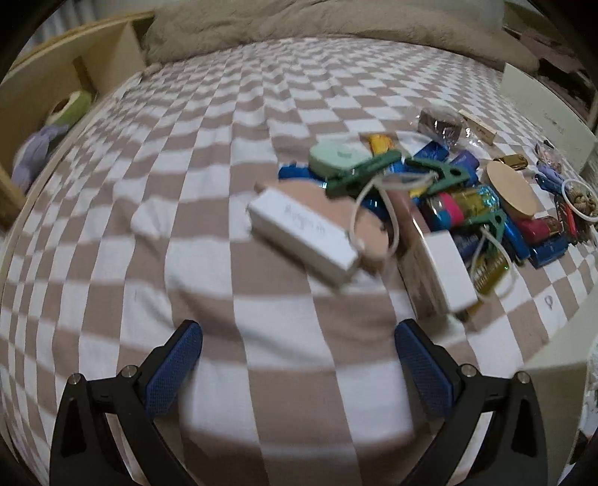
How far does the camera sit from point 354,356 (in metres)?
0.10

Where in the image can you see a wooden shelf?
(118, 55)

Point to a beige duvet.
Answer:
(318, 18)

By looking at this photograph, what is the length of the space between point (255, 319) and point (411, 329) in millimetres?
72

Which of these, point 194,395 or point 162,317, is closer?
point 194,395

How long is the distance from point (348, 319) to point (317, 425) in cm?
5.2

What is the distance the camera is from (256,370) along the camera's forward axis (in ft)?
0.30

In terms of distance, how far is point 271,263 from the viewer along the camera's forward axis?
12.2 cm

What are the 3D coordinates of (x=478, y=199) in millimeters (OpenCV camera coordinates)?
(132, -41, 124)

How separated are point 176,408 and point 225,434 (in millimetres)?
27

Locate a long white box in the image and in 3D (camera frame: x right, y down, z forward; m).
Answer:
(302, 234), at (0.003, -0.010, 0.110)

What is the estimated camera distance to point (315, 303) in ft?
0.36

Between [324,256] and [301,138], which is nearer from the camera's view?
[324,256]

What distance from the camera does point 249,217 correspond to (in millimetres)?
128

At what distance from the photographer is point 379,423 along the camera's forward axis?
0.08m

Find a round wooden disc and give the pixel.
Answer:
(511, 190)

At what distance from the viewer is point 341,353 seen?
0.314ft

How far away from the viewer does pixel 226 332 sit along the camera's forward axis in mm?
101

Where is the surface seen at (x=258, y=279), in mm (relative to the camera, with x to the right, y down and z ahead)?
(-20, 12, 117)

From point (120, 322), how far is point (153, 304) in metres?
0.03
